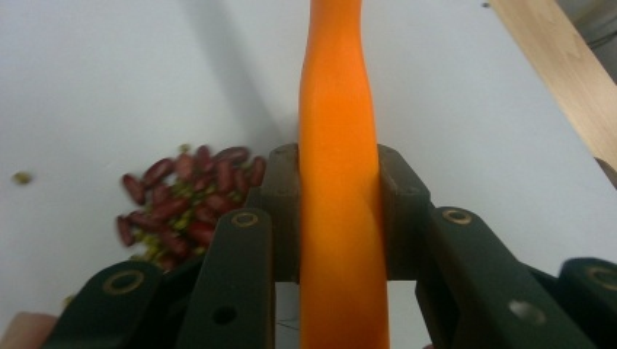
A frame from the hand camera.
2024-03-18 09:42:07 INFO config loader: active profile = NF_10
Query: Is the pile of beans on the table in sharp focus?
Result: No, the pile of beans looks somewhat blurry.
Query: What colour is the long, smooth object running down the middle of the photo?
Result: Bright orange
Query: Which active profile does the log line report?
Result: NF_10
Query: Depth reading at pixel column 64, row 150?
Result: It's roughly 13.3 centimetres from the lens.
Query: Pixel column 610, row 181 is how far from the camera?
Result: It's about 21.4 centimetres away.
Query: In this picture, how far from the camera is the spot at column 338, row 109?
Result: I'd estimate 7.7 centimetres.
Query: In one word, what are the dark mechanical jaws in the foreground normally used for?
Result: Gripping
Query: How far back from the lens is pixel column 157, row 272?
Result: Roughly 6.1 centimetres.
